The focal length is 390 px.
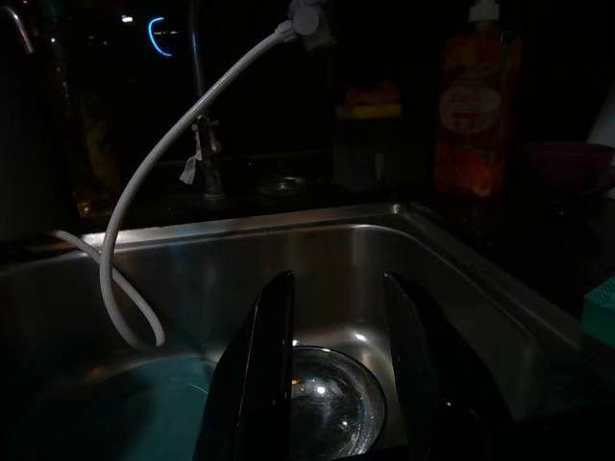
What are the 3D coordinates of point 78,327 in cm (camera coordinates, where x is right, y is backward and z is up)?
(-28.9, -48.5, -13.2)

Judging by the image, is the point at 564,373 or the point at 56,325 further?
the point at 56,325

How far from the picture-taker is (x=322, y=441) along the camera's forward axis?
1.274 ft

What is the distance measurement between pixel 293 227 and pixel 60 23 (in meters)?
0.360

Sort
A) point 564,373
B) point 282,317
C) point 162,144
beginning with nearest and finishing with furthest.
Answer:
1. point 282,317
2. point 564,373
3. point 162,144

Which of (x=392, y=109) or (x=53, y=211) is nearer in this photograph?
(x=53, y=211)

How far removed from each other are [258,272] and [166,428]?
0.686 ft

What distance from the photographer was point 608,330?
0.229m

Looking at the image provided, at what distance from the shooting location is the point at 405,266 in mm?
483

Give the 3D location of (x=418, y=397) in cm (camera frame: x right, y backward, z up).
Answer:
(2.2, -7.7, -3.5)

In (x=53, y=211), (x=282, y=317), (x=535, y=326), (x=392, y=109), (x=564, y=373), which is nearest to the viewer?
(x=282, y=317)

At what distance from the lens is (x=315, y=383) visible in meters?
0.432

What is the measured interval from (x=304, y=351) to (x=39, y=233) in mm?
341

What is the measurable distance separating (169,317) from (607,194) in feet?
1.884

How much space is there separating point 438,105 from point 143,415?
526 mm

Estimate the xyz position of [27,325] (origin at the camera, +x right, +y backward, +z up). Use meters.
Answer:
(-0.324, -0.444, -0.118)

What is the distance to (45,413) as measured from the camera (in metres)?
0.439

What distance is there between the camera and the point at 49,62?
1.443 feet

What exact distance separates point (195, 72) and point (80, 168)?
0.187 m

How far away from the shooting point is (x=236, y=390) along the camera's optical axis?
6.8 cm

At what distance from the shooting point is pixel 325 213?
530 mm

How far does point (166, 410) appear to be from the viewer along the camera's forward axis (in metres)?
0.461

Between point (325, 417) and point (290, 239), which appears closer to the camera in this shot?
point (325, 417)
